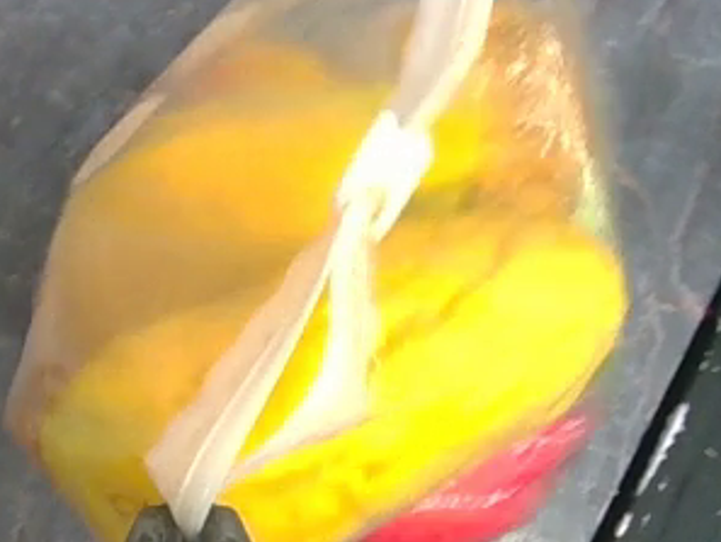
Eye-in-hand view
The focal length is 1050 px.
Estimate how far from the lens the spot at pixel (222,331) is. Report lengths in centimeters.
About 16.1 centimeters
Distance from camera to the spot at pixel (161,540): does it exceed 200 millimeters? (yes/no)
No
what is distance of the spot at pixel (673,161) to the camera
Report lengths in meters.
About 0.511 meters
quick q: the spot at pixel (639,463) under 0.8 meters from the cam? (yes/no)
Yes
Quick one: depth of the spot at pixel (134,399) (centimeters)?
About 15.7 centimeters
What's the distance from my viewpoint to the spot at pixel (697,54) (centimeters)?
About 52.7 centimeters
